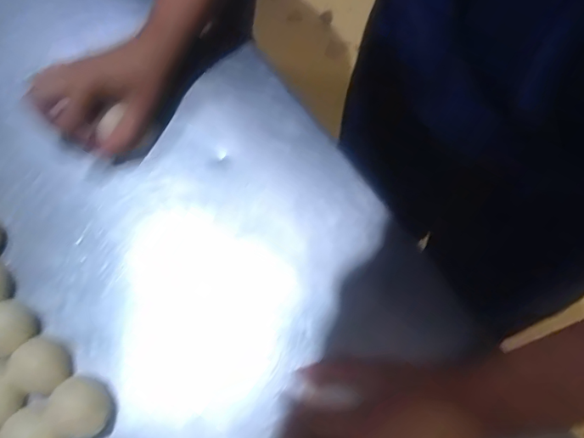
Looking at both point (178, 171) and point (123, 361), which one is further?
point (178, 171)

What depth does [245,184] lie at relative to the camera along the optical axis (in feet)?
1.385

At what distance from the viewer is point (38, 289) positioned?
38.3 centimetres

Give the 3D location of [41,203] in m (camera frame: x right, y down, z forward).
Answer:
(-0.218, -0.014, 0.412)

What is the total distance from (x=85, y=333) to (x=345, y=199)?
235 millimetres

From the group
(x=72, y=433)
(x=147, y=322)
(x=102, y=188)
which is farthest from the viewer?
(x=102, y=188)

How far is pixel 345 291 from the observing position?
0.395 m

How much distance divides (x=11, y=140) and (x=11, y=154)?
0.048 ft

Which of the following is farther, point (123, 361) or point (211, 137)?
point (211, 137)

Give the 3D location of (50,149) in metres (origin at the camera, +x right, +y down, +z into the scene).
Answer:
(-0.220, -0.063, 0.433)

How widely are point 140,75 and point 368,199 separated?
21.7cm

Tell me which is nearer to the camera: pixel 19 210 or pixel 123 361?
pixel 123 361

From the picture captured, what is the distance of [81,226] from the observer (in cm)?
40.7

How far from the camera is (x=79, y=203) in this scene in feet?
1.358

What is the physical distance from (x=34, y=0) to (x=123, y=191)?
0.835ft

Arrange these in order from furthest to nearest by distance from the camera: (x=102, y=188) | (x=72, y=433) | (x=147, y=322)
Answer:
1. (x=102, y=188)
2. (x=147, y=322)
3. (x=72, y=433)

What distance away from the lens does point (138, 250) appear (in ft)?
1.308

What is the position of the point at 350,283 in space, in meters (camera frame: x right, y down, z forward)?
(0.047, 0.051, 0.398)

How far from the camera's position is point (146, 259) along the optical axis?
1.302ft

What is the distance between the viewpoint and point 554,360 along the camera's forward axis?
0.318 meters

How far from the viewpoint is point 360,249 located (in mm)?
404

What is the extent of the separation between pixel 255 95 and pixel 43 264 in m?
0.233

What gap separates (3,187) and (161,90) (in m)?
0.164
